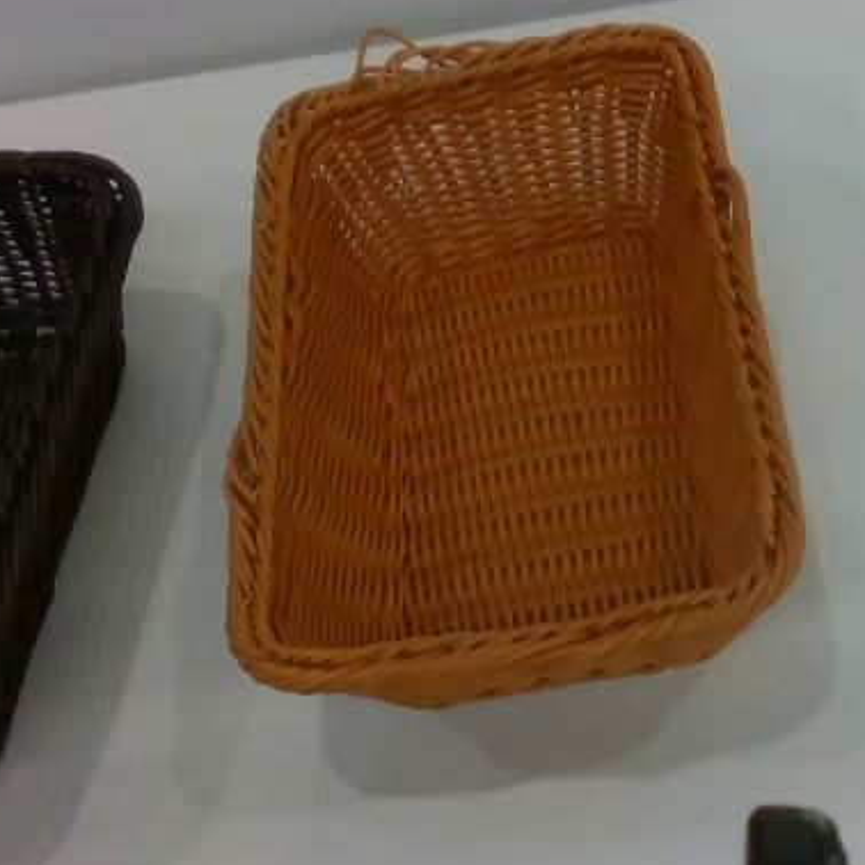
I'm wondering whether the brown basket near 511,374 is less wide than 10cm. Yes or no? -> No
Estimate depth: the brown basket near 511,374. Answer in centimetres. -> 60.7
